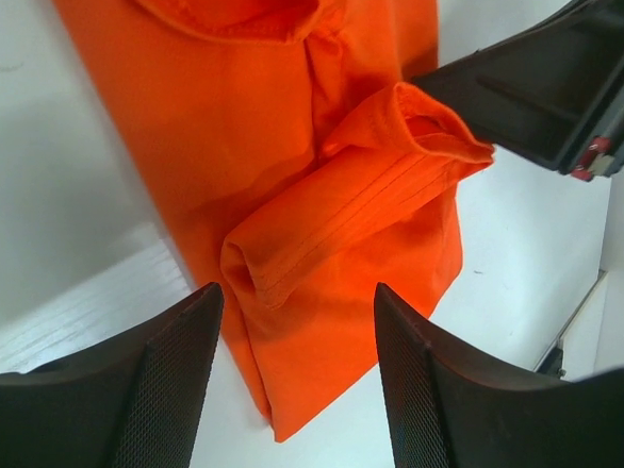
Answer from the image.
**Distance from camera to pixel <200, 223>: does it exceed 26 cm? Write 1 for yes and 0 for no.**
0

**What's the depth to pixel <361, 363>?**
around 23.7 cm

**Guess how far pixel <295, 365> is from the lens.**
around 20.8 cm

**How much is the distance from pixel <72, 57> to pixel <295, 365>?**
around 15.9 cm

**Is the separation between pixel <331, 176> and the camera under 50 cm? Write 1 for yes and 0 for no.**
1

**Check the photo: how much farther is pixel <551, 4> than pixel <72, 57>?**
around 20.9 cm

